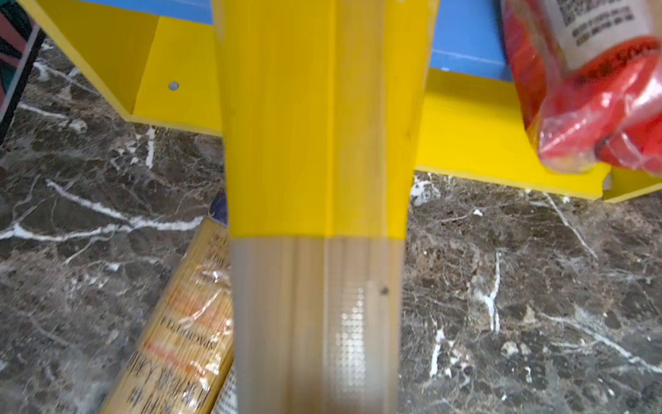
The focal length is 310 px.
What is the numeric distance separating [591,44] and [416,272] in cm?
19.8

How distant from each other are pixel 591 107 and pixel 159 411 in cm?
29.9

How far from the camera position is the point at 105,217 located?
0.268m

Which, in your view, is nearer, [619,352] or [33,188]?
[33,188]

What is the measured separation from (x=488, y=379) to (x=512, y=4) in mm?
270

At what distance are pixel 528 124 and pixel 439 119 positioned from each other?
17.1cm

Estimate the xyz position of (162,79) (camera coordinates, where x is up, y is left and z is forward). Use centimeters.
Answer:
(11.6, 16.6, 30.0)

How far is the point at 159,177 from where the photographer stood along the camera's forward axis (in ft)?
0.934

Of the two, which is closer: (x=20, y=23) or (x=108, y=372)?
(x=108, y=372)

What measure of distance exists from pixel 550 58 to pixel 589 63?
18 millimetres

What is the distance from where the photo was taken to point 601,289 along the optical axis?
0.315 meters

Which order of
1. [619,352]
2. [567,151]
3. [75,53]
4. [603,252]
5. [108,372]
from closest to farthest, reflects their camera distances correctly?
1. [567,151]
2. [75,53]
3. [108,372]
4. [619,352]
5. [603,252]

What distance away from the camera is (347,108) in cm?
5.7

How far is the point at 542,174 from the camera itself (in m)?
0.331

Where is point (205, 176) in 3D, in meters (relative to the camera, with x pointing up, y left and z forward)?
(0.027, 0.121, 0.291)

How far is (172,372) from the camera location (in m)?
0.215

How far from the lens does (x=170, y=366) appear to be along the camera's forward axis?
21.6 cm

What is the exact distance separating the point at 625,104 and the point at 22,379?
414 millimetres

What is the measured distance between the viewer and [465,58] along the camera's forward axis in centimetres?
18.6

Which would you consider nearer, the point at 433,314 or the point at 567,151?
the point at 567,151

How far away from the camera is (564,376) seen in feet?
0.938

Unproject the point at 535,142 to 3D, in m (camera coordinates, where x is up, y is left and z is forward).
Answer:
(0.027, -0.093, 0.148)

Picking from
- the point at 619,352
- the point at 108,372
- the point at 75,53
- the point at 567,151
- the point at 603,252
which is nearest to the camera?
the point at 567,151
